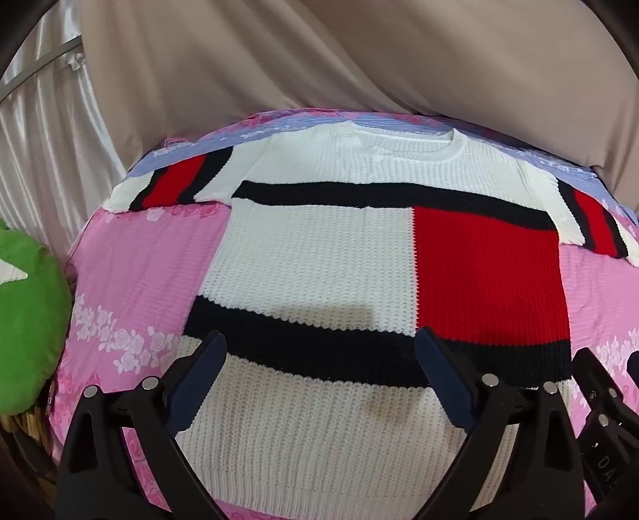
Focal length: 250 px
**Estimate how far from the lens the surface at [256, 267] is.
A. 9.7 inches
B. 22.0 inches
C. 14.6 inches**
A. 9.7 inches

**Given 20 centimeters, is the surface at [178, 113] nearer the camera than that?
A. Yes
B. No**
B. No

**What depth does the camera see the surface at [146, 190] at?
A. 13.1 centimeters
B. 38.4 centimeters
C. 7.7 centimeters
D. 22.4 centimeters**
B. 38.4 centimeters

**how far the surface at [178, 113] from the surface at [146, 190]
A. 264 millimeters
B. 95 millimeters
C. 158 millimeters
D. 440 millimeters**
A. 264 millimeters

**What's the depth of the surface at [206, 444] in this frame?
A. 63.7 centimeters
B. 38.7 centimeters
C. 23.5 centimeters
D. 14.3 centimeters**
D. 14.3 centimeters

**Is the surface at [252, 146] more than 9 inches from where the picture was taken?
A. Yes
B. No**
A. Yes

